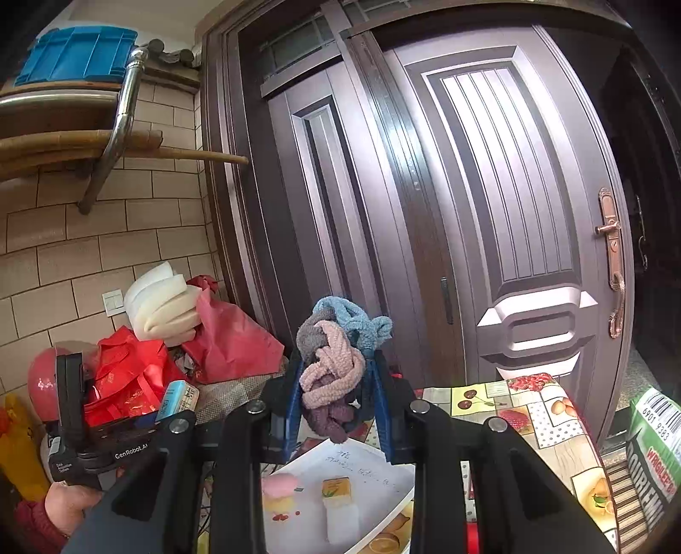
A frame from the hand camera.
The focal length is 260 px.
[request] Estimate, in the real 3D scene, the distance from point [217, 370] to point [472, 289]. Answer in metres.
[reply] 0.905 metres
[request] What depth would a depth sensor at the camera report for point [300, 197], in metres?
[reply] 1.061 metres
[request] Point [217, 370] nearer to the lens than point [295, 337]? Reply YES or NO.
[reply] YES
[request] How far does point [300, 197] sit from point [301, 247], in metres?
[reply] 0.217 metres
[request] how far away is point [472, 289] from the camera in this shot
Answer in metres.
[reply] 0.841 metres
